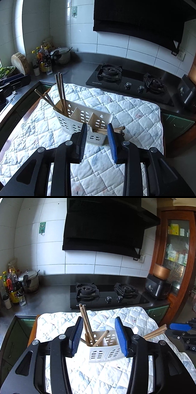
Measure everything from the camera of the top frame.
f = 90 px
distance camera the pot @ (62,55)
33.3 inches

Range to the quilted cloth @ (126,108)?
19.2 inches

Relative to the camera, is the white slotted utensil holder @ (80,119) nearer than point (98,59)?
yes

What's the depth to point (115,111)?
18.5 inches

